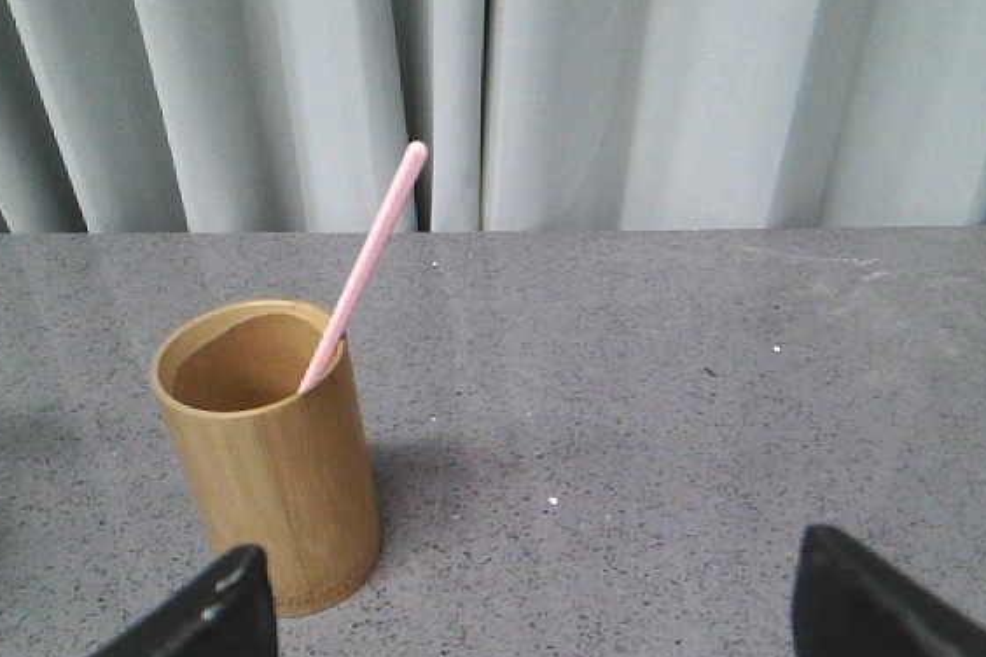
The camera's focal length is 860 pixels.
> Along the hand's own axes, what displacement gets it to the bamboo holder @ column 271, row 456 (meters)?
Move 0.107 m to the left, 0.085 m down and 0.213 m forward.
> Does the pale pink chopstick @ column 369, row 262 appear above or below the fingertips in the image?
In the image, the pale pink chopstick @ column 369, row 262 is above the fingertips.
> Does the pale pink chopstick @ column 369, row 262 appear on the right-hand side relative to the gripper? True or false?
False.
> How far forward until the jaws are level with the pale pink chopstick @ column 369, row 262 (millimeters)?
Roughly 248 mm ahead of the tips.
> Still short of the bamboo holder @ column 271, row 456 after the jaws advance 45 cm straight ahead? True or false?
False.
